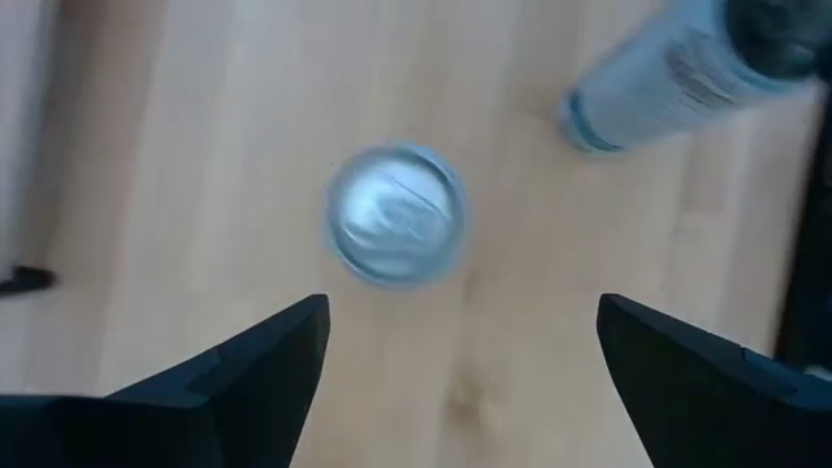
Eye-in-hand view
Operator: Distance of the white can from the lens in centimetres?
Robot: 17.2
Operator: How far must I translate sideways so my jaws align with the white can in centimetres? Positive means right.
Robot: +9.4
